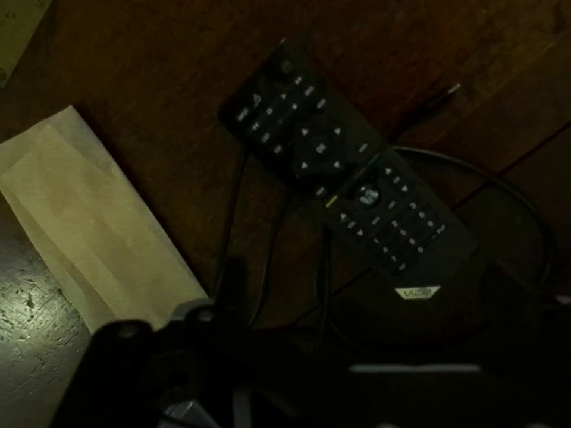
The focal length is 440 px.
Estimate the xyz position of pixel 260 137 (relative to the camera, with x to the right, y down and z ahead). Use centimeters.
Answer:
(-1.3, -4.0, 22.4)

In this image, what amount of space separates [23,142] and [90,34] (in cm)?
10.3

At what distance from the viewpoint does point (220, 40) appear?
25.9 centimetres

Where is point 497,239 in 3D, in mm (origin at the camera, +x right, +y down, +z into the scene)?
(130, 16, 268)

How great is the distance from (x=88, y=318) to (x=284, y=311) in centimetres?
17.5

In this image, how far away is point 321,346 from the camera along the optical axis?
0.329 m

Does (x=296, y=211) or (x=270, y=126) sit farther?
(x=296, y=211)

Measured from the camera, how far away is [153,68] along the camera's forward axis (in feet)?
0.908

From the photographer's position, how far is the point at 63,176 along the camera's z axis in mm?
318

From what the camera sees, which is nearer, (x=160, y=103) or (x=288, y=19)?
(x=288, y=19)

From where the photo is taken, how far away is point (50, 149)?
1.013 feet

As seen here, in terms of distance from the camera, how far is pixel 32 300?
1.280 feet

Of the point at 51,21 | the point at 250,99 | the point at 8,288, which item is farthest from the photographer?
the point at 8,288

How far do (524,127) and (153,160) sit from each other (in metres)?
0.232

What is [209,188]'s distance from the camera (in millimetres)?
302

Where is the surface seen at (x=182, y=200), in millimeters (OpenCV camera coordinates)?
(-74, -10, 311)

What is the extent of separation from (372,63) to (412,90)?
0.027 meters

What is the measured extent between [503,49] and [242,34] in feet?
0.465

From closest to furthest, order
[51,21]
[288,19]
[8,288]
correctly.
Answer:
[288,19] < [51,21] < [8,288]

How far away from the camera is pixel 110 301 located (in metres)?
0.361

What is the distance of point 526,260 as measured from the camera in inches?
10.60

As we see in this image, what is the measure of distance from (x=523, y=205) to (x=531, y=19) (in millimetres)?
101
